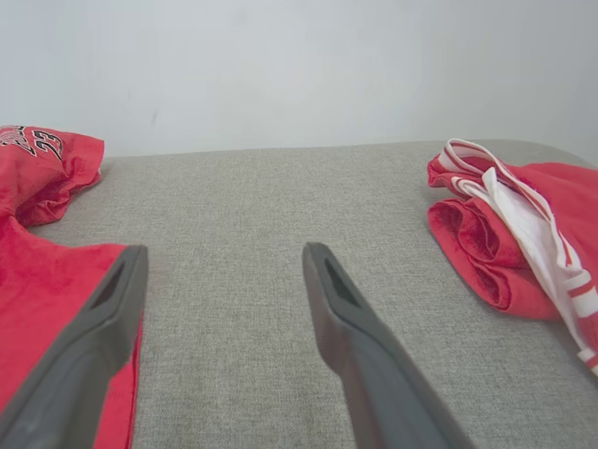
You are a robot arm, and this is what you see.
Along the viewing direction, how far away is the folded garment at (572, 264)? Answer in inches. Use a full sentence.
The depth of the folded garment at (572, 264) is 8.5in.
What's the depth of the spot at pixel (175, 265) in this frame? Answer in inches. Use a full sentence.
The camera is separated from the spot at pixel (175, 265) by 9.5in.
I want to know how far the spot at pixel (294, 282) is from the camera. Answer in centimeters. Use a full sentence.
The estimated depth of the spot at pixel (294, 282) from the camera is 23.5cm.
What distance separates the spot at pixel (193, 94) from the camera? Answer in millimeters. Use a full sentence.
The spot at pixel (193, 94) is at a depth of 543mm.
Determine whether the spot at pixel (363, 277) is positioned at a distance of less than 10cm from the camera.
No
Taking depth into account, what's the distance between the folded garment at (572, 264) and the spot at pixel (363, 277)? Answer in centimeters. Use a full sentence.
Taking depth into account, the folded garment at (572, 264) and the spot at pixel (363, 277) are 10.4cm apart.
